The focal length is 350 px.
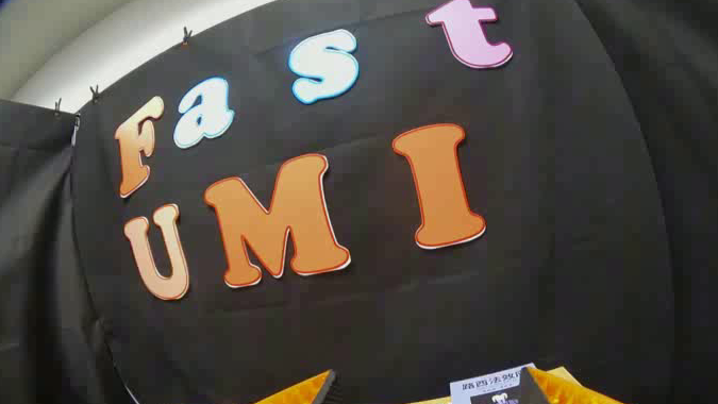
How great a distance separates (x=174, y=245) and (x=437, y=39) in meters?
0.98

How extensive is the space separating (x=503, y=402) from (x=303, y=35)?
3.575 feet

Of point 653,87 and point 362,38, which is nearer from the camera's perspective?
point 653,87

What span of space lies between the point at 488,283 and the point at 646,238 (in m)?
0.41

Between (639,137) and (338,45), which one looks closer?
(639,137)

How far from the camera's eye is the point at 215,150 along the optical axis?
3.063 ft

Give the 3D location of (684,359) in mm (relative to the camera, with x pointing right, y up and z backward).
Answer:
(800, -452, -497)

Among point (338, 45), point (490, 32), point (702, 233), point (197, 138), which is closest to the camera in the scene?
point (702, 233)

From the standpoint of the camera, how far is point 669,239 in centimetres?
57.5

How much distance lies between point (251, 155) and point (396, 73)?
17.30 inches

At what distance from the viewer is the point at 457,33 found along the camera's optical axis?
31.34 inches

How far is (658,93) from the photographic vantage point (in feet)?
1.90

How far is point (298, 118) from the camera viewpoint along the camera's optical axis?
0.87m

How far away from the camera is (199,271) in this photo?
911mm

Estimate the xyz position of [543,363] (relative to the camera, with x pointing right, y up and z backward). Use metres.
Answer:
(0.417, -0.434, -0.651)

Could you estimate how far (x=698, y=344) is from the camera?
1.571 ft

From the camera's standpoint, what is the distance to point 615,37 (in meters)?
0.64

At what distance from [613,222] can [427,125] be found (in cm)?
51.0

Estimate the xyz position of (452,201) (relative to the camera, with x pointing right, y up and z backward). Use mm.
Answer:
(207, 3, -756)

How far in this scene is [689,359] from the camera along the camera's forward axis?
0.48m

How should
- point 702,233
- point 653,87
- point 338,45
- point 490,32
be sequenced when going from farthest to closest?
1. point 338,45
2. point 490,32
3. point 653,87
4. point 702,233

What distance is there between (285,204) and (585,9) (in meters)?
1.03
